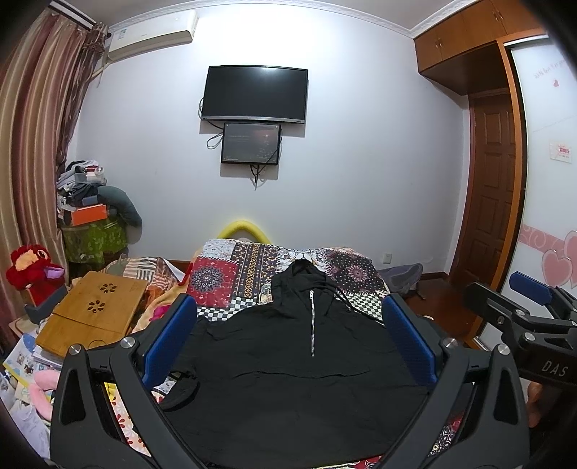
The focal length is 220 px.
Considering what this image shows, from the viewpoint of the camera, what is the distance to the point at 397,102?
1.437 meters

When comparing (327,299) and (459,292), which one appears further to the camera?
(459,292)

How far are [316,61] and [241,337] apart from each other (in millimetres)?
1764

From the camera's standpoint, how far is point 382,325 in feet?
1.806

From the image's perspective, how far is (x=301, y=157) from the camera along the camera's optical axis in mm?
1502

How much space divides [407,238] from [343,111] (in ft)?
3.978

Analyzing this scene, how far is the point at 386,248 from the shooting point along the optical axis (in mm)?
1793

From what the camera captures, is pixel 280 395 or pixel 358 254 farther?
pixel 358 254

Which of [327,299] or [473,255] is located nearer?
[327,299]

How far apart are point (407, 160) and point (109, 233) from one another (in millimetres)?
2384

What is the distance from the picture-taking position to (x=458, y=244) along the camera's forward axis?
177.1 cm

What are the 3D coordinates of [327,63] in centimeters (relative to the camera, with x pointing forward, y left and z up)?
(130.6, -29.0, 128.0)

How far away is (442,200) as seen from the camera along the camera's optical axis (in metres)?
1.729

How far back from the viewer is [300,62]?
1287 millimetres

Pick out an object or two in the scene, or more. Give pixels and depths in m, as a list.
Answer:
- bedspread [231, 274]: 0.722 m

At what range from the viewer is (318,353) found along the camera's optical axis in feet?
1.461

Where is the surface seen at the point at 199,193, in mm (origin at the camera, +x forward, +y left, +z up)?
(1493, 648, 281)

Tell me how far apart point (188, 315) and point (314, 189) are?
1.538 meters
